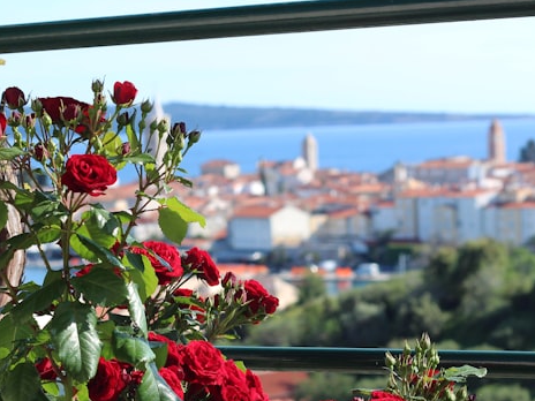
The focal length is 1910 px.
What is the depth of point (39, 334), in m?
1.632
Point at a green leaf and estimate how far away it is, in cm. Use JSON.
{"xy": [75, 339], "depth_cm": 161.1}
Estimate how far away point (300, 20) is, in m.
1.740
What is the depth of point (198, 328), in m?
1.704
